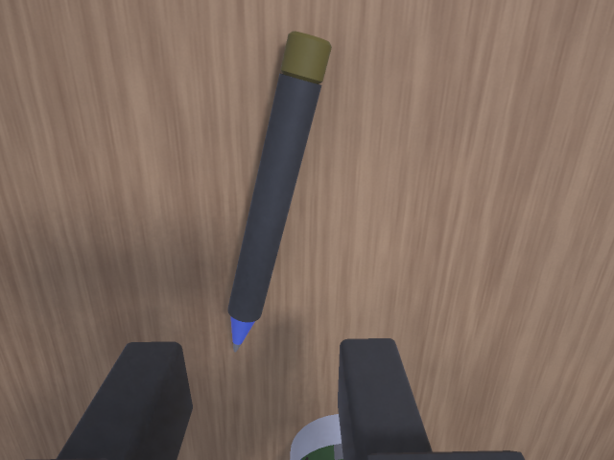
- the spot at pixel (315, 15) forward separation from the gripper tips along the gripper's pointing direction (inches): 2
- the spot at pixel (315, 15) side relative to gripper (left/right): right
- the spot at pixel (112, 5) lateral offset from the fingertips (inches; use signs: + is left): 2
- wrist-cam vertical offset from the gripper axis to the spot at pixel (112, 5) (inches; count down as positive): -3
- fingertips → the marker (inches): 2
